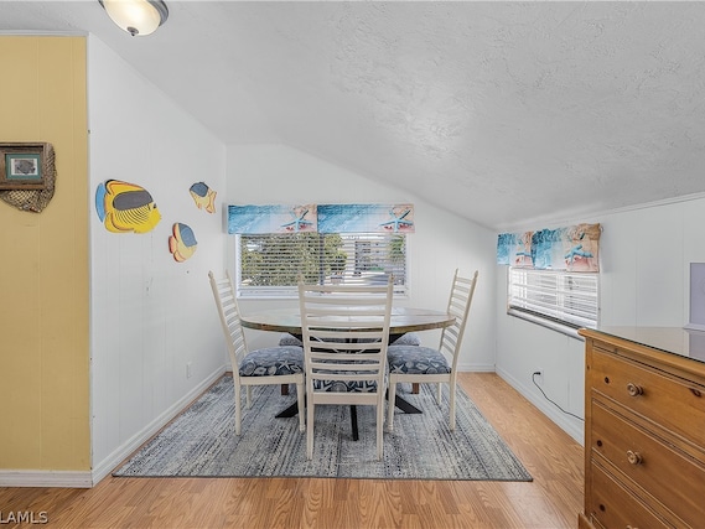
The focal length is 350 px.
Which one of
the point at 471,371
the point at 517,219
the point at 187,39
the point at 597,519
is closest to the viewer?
the point at 597,519

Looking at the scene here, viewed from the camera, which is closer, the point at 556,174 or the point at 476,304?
the point at 556,174

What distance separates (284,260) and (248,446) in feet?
6.58

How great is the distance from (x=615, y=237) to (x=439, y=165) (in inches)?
46.4

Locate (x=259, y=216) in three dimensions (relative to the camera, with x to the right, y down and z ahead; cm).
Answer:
(-98, -51, 368)

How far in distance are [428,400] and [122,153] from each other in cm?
279

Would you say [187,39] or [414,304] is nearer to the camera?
[187,39]

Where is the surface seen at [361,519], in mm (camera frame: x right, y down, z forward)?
(41, 1158, 1569)

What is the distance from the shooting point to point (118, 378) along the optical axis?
2062 mm

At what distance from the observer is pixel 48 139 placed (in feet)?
6.09

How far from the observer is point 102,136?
76.4 inches

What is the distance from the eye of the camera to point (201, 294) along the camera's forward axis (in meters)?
3.14

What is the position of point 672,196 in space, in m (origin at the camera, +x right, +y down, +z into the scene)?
(1.50, -0.32, 1.60)

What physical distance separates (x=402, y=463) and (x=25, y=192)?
2.52 metres

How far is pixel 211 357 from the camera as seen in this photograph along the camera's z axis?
3325mm

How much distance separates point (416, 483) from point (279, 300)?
2.33 meters

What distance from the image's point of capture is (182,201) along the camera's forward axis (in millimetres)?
2841

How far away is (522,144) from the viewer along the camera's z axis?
1.75m

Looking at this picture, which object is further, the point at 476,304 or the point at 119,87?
the point at 476,304

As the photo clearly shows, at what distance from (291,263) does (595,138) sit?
2928mm

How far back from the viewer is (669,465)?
101 cm

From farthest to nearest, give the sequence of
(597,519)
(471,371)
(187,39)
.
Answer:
(471,371) > (187,39) > (597,519)

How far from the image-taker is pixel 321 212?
365 cm
